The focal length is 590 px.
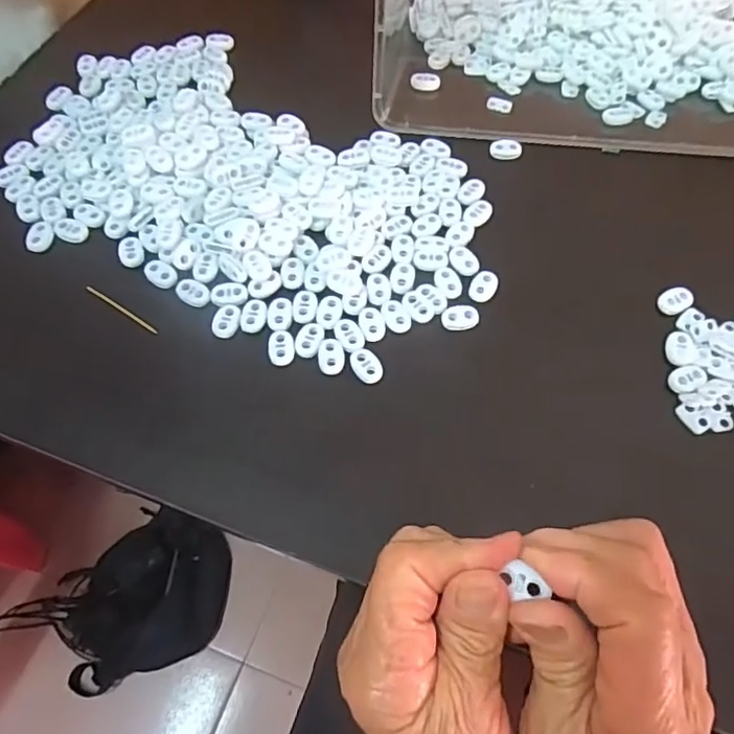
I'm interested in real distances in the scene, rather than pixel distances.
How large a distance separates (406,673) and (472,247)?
27.0 cm

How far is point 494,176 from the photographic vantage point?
1.361ft

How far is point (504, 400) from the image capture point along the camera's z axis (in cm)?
34.3

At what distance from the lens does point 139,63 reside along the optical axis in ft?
1.528

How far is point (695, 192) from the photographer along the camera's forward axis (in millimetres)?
413

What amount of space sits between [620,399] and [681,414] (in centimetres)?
3.4

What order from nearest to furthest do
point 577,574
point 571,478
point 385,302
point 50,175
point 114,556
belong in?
point 577,574 → point 571,478 → point 385,302 → point 50,175 → point 114,556

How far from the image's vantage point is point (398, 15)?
490 millimetres

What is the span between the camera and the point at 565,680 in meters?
0.199

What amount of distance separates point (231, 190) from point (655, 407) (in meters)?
0.300

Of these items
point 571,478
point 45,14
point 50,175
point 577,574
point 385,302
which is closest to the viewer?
point 577,574

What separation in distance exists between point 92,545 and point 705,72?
111.1 centimetres

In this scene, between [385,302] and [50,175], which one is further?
[50,175]

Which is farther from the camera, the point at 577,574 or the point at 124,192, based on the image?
the point at 124,192

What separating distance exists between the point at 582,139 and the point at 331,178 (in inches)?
7.55

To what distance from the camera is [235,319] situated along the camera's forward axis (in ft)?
1.168

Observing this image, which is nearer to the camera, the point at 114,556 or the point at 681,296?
the point at 681,296

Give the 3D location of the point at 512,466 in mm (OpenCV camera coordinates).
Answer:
(82, 56, 330)

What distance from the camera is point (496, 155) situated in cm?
42.5

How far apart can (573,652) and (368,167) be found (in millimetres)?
324

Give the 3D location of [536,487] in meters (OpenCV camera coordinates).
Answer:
(0.094, 0.067, 0.326)

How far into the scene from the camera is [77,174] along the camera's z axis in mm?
407

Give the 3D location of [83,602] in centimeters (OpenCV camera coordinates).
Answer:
(-46.4, 38.5, 95.8)
